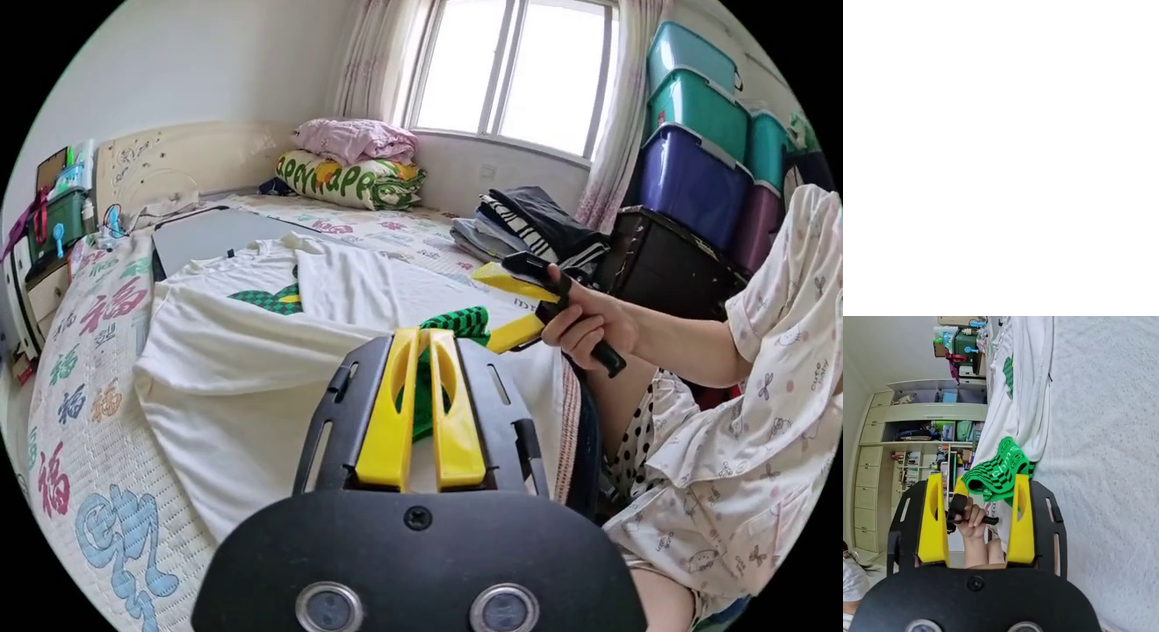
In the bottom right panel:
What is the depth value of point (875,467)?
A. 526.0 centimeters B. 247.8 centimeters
B. 247.8 centimeters
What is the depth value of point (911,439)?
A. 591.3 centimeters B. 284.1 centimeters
B. 284.1 centimeters
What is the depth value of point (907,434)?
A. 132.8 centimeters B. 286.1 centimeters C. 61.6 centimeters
B. 286.1 centimeters
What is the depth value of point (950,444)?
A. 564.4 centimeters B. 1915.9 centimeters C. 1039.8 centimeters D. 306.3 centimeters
D. 306.3 centimeters
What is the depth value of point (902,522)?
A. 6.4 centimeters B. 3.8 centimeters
A. 6.4 centimeters
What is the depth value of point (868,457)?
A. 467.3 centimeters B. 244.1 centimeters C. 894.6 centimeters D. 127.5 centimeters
B. 244.1 centimeters
